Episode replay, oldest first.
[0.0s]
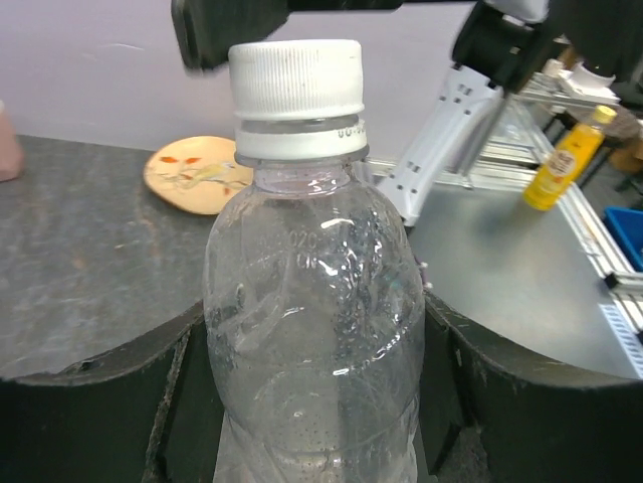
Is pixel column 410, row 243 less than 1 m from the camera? yes
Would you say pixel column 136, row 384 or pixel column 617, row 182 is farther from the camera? pixel column 617, row 182
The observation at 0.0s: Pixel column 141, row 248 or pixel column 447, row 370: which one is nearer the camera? pixel column 447, row 370
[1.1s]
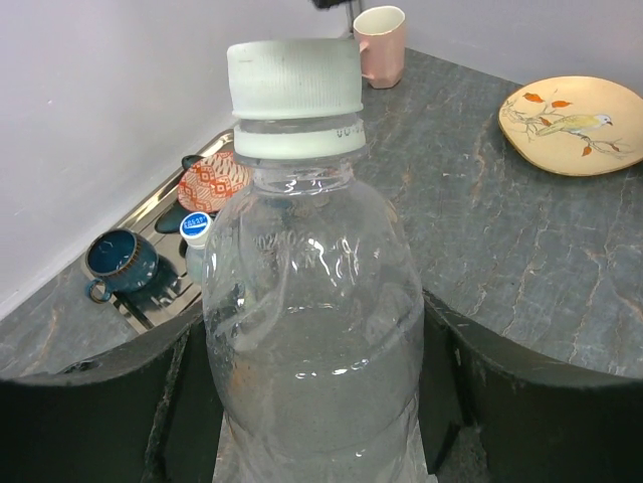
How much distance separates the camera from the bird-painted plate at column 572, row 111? ~0.585 m
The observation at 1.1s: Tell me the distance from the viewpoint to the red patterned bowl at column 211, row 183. ~0.614 m
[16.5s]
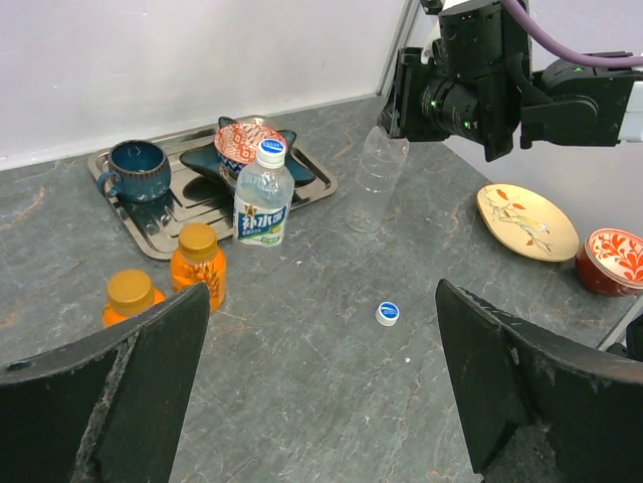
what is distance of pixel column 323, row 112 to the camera ~0.882 m
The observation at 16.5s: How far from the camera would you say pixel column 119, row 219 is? ~0.560 m
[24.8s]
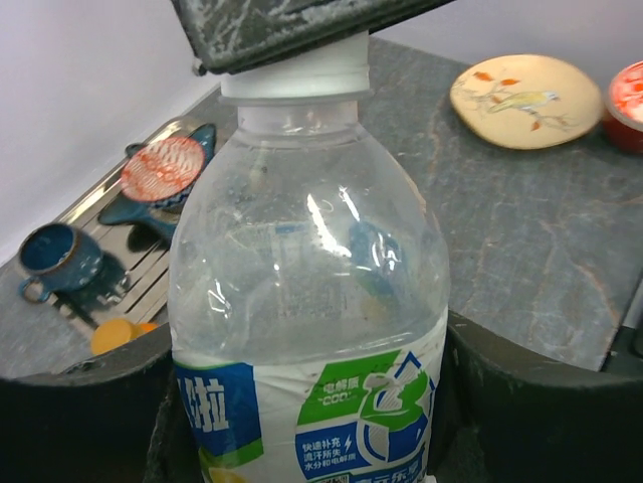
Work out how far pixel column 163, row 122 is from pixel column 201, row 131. ~0.148 m
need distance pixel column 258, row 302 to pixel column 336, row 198 ~0.026 m
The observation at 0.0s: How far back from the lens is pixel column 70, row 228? ~0.583 m
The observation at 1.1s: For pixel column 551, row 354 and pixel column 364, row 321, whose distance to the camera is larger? pixel column 551, row 354
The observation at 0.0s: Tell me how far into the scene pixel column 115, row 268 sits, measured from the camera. ~0.553 m
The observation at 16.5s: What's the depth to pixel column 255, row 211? ~0.453 m
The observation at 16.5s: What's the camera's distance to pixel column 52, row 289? ~0.472 m
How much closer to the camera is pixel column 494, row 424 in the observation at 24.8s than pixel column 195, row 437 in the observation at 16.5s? 0.330 m
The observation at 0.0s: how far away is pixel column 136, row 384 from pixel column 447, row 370 ~0.069 m
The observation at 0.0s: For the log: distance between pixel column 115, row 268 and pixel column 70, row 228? ~0.107 m
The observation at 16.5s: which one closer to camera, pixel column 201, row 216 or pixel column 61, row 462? pixel column 61, row 462
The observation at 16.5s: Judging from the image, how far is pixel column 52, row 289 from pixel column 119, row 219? ~0.131 m
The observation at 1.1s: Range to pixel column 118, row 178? ~0.649 m
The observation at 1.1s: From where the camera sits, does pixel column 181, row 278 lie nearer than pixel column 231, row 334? no
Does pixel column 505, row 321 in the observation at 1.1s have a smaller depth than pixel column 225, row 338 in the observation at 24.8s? no
